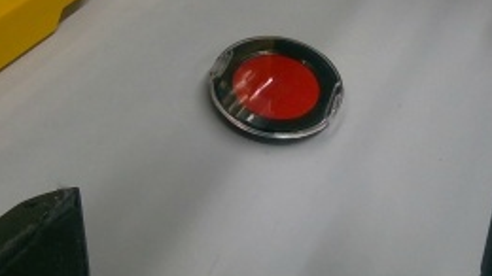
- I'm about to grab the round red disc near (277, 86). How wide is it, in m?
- ~0.041 m
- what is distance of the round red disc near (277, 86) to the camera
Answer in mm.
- ~194 mm
